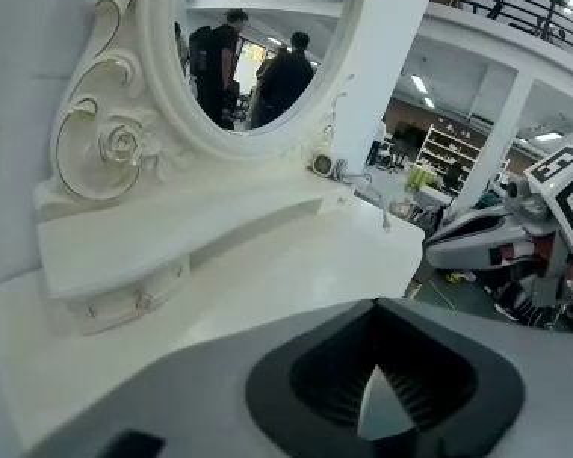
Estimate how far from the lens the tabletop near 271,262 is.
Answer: Approximately 47cm
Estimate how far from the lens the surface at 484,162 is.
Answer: Approximately 200cm
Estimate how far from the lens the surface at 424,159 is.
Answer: Approximately 381cm
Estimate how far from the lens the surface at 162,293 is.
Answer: Approximately 33cm
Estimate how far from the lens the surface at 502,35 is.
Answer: Approximately 127cm
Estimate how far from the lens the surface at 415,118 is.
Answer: Approximately 367cm
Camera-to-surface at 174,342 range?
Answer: Approximately 30cm
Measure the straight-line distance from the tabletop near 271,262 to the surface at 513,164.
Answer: Approximately 538cm
